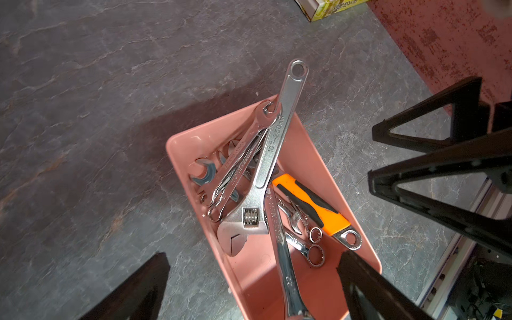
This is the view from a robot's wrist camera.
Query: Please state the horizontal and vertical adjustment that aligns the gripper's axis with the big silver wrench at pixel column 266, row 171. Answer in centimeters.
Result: 1.5 cm to the right, then 2.9 cm down
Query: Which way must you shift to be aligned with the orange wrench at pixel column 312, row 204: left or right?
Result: right
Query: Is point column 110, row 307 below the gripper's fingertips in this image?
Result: yes
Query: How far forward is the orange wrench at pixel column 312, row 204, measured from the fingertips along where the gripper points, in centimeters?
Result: 11.4 cm
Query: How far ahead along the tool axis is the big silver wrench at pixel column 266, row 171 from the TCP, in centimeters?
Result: 13.4 cm
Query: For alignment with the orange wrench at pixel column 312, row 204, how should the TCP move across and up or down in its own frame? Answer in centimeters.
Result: 7.4 cm to the right, then 6.2 cm down
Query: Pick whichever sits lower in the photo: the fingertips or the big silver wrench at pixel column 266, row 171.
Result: the fingertips
